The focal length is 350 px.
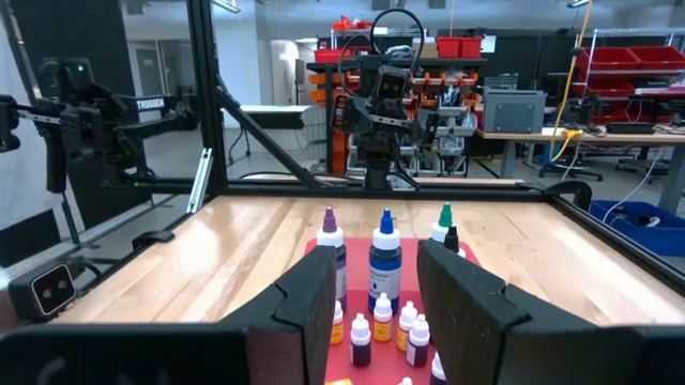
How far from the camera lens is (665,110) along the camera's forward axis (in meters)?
2.93

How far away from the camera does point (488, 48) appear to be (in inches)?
146.36

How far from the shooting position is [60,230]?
2.42 metres

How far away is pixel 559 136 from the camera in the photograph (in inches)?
79.61

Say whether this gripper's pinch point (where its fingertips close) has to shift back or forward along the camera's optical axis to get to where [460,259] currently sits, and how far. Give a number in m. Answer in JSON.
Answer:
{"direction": "back", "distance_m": 0.020}

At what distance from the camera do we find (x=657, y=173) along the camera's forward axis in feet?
11.18

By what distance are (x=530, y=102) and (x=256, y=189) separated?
6.356 feet

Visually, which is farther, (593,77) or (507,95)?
(593,77)

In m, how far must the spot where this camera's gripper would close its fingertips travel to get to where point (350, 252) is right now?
0.31

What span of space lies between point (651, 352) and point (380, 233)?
0.29 metres

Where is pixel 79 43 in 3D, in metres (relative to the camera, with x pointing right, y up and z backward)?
(-1.845, 1.047, -2.376)

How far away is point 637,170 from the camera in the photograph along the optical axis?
3.57 metres

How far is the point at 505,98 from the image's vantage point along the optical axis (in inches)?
82.37

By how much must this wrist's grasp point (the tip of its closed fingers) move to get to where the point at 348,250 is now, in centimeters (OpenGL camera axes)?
(-0.6, -5.1, -30.9)

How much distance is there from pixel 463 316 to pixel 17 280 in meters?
0.47

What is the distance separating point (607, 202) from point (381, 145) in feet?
8.23

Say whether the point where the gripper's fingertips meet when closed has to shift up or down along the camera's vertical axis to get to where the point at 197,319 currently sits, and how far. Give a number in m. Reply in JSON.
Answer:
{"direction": "down", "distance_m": 0.117}

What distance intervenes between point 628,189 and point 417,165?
2.14 meters

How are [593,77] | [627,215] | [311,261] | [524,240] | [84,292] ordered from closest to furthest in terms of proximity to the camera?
[311,261]
[84,292]
[524,240]
[627,215]
[593,77]

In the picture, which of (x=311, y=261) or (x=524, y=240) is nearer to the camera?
(x=311, y=261)

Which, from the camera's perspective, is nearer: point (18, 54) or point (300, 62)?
point (18, 54)

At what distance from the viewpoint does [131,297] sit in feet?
1.34

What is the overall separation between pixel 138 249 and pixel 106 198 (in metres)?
2.68

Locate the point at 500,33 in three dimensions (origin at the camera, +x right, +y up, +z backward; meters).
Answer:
(1.701, 1.745, -3.733)

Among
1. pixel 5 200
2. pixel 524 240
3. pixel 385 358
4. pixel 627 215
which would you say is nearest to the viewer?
pixel 385 358

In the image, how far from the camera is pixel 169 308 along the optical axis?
1.269ft

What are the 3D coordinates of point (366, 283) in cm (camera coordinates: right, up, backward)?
(2.7, -11.2, -42.5)
